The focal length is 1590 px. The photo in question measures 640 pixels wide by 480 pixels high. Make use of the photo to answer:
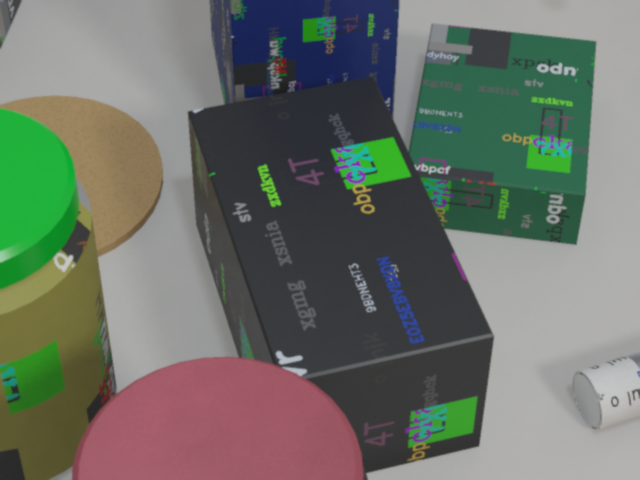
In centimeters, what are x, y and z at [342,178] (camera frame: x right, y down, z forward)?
(0.8, -2.1, 54.7)

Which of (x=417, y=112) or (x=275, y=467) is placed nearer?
(x=275, y=467)

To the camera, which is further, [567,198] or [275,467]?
[567,198]

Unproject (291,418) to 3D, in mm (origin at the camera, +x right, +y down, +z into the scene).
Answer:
(-8, 47, 423)

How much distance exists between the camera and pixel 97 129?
64.6 centimetres

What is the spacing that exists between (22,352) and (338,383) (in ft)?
0.319

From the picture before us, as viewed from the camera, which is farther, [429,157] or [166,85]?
[166,85]

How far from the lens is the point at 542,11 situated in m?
0.705

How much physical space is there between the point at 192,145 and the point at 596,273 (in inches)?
6.27

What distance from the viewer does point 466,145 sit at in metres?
0.605

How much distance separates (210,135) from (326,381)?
0.371ft

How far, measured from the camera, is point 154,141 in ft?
2.104

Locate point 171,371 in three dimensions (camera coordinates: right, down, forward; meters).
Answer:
(-0.040, 0.036, 0.434)

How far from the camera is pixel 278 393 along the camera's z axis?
429 mm

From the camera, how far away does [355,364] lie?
0.492 meters

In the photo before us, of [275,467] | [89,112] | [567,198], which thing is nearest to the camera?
[275,467]

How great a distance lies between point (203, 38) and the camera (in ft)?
2.267

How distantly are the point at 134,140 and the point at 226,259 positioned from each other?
0.112m

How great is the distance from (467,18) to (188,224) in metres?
0.171

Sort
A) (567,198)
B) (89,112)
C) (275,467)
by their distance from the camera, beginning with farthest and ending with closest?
1. (89,112)
2. (567,198)
3. (275,467)

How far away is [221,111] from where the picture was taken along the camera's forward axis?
22.43 inches

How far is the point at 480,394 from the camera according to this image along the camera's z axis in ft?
1.714

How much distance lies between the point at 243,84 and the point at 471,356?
15.2cm
